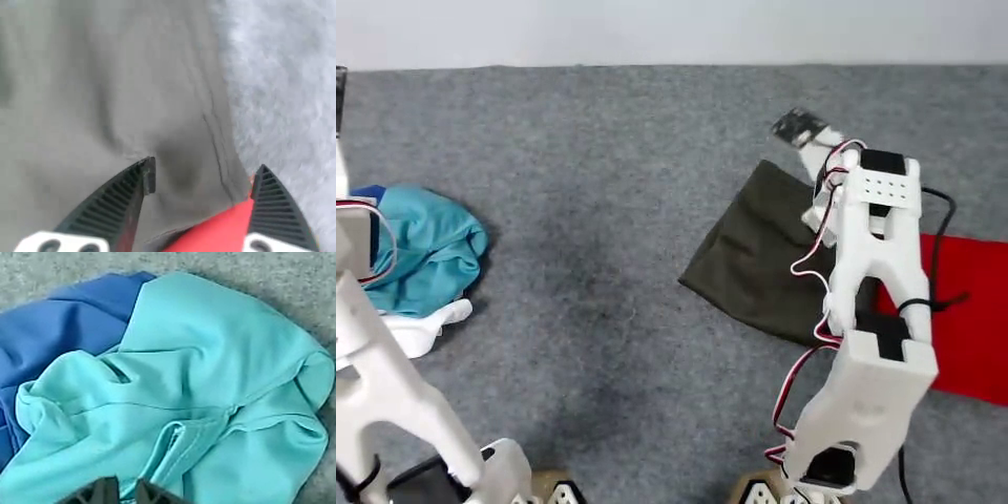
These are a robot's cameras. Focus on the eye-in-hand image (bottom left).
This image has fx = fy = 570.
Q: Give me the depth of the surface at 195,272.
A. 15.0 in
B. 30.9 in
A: A. 15.0 in
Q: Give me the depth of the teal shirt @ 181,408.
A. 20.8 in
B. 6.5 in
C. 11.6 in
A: C. 11.6 in
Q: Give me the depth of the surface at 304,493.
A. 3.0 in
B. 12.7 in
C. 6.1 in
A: B. 12.7 in
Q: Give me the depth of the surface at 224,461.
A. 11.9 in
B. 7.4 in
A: A. 11.9 in
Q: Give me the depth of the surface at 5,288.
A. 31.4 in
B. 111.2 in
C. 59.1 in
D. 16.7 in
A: D. 16.7 in
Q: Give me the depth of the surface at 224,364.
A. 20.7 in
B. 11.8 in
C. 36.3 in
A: B. 11.8 in
